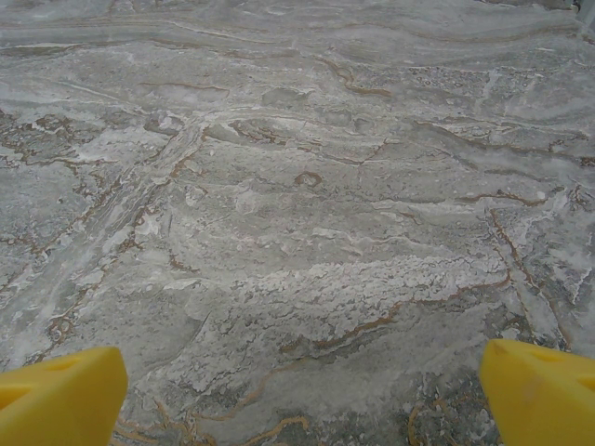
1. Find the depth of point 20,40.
303 mm.
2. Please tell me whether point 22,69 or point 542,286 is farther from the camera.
Point 22,69.
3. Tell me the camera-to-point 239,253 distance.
175 mm.
